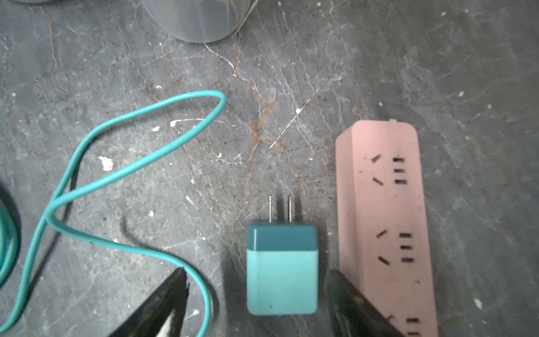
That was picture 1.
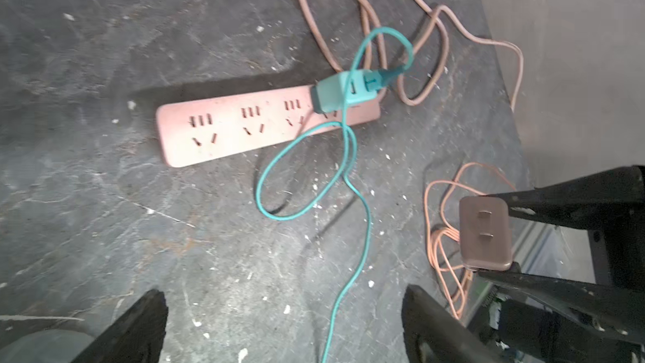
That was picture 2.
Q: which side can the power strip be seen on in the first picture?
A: right
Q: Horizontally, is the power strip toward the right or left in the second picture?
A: left
